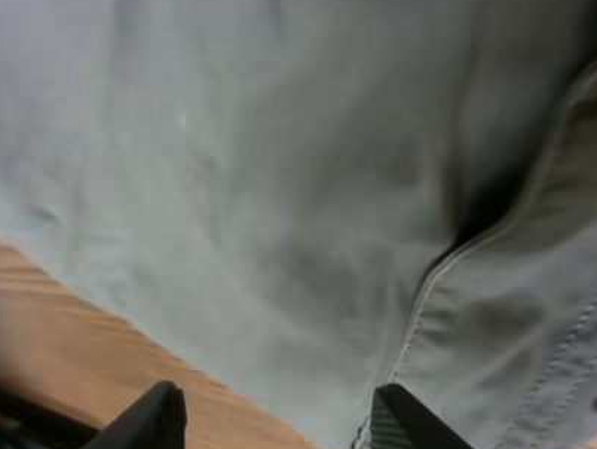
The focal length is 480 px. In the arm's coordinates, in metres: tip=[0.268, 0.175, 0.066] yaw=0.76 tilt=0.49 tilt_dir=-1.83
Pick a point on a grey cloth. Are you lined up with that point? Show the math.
Grey cloth: at (232, 134)
Going straight down, the gripper lands at: (372, 219)
Gap right in the picture: about -0.048 m
Gap up in the picture: about 0.015 m
Picture right, in the arm's axes = (cos(yaw), sin(yaw)) = (cos(0.76), sin(0.76)) = (0.725, 0.689)
Picture up, in the arm's axes = (-sin(yaw), cos(yaw)) = (-0.689, 0.725)
Move = gap right * picture right + gap up * picture up = -0.048 * (0.725, 0.689) + 0.015 * (-0.689, 0.725) = (-0.045, -0.022) m
New position = tip + move = (0.268, 0.175) + (-0.045, -0.022) = (0.223, 0.153) m
Distance to move = sqrt((-0.045)^2 + (-0.022)^2) = 0.050 m
Lined up (within 0.02 m)? 0.050 >= 0.02, so no
